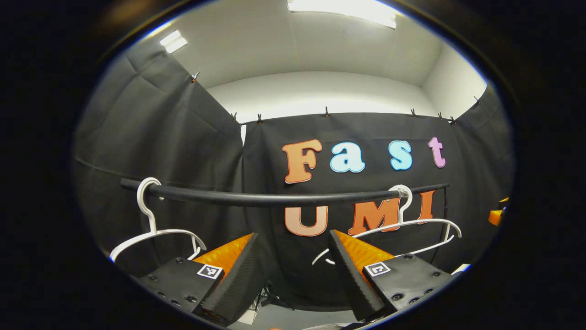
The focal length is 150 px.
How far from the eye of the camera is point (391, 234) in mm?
683

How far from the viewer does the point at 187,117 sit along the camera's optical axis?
539 mm

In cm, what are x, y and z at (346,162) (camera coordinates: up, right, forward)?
(3.8, 33.9, 87.1)

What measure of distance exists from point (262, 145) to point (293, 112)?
41.3 cm

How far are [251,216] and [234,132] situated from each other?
2.255 ft

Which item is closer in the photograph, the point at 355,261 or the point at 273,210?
the point at 355,261

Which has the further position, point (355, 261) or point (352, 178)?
point (352, 178)

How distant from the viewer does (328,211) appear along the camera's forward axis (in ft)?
2.66

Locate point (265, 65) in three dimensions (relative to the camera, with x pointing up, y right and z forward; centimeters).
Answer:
(166.0, -37.8, 159.1)

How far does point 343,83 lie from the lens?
1.35m

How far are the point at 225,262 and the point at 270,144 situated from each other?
99.2 cm

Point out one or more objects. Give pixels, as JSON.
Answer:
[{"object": "black clothes rail", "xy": [275, 198]}]

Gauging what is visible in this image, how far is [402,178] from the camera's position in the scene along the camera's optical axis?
0.75 m

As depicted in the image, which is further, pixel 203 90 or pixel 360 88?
pixel 360 88

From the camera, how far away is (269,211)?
0.90 m

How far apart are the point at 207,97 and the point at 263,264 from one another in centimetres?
127.6

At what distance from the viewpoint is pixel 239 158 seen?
1.00 m

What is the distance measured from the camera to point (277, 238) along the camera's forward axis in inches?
33.92
